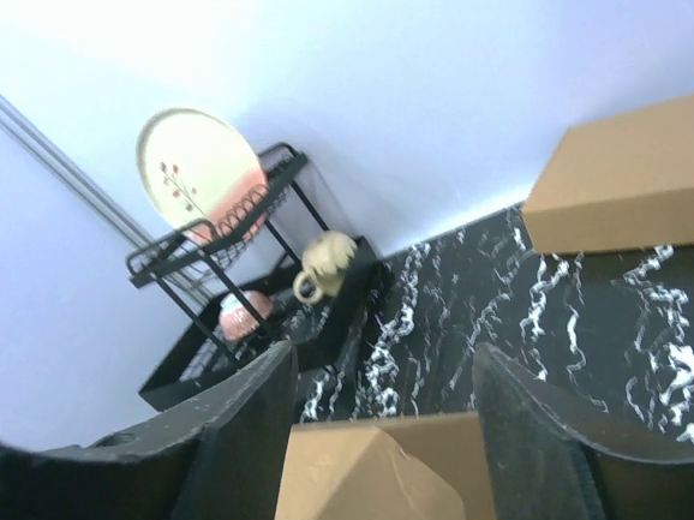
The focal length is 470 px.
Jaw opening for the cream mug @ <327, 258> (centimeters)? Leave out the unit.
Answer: 7.9
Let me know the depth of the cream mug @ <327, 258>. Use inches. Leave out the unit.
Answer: 30.3
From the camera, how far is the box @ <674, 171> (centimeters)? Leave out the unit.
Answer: 45.3
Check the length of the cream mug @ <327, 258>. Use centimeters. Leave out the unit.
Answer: 13.0
